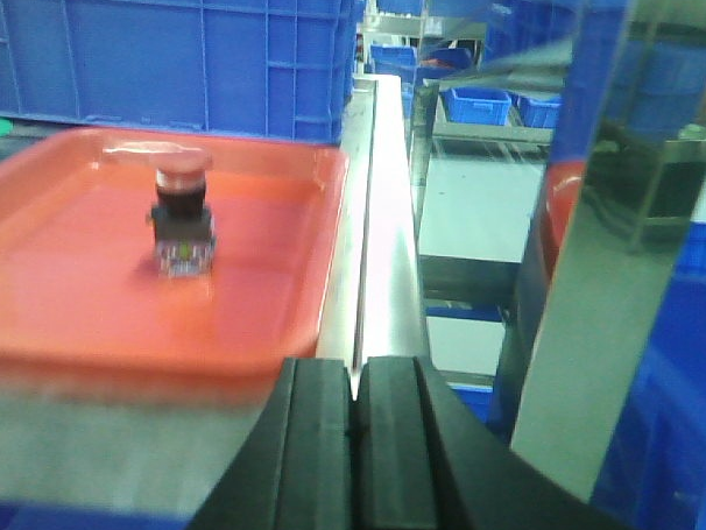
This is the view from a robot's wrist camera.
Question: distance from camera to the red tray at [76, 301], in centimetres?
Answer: Approximately 32.2 cm.

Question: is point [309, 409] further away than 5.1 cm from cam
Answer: Yes

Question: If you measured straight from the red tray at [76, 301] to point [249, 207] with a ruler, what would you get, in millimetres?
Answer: They're about 162 mm apart.

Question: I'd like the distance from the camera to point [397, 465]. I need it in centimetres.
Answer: The depth is 8.8 cm.

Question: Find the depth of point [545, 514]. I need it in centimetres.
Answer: Around 6.7 cm.

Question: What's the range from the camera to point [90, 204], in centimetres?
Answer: I'd estimate 43.0 cm.

